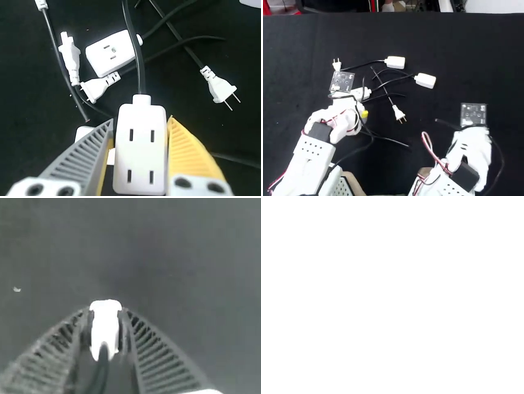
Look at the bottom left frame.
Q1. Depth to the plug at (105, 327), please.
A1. 12.3 cm.

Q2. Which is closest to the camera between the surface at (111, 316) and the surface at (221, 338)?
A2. The surface at (111, 316).

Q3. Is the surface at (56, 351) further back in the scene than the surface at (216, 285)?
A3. No.

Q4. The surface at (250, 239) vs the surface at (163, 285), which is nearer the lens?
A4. The surface at (163, 285).

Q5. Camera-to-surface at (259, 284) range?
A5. 26.7 cm.

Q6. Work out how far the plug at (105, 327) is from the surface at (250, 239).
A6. 21.4 cm.

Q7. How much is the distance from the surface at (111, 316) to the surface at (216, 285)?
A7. 15.0 cm.

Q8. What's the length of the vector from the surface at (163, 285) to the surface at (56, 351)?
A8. 14.3 cm.

